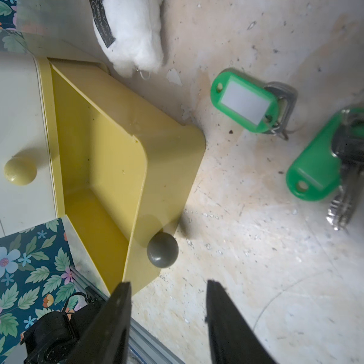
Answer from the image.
For alignment with the drawer at pixel column 108, row 164, what lateral step should the arm take? Answer in a sentence.

I need to move sideways to line up with the drawer at pixel column 108, row 164, and the move is 0.077m left.

how far ahead of the gripper tips is the drawer at pixel column 108, row 164 along its axis
Answer in a sentence.

Along the gripper's pointing direction, the drawer at pixel column 108, row 164 lies ahead of the fingertips by 0.199m.

